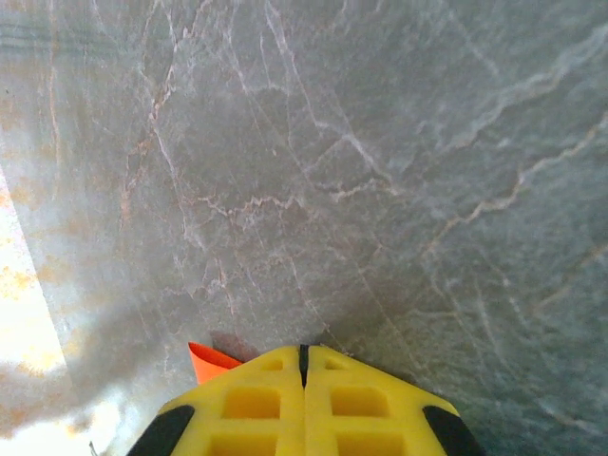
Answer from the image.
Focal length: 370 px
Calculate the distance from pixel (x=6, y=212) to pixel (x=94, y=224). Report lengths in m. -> 0.534 meters.
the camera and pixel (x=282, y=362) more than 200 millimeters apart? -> No.
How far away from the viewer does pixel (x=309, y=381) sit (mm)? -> 72 millimeters.
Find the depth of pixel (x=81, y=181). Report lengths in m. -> 0.225 meters.
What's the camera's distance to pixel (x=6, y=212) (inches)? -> 24.0 inches.
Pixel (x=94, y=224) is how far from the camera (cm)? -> 22.5 centimeters.
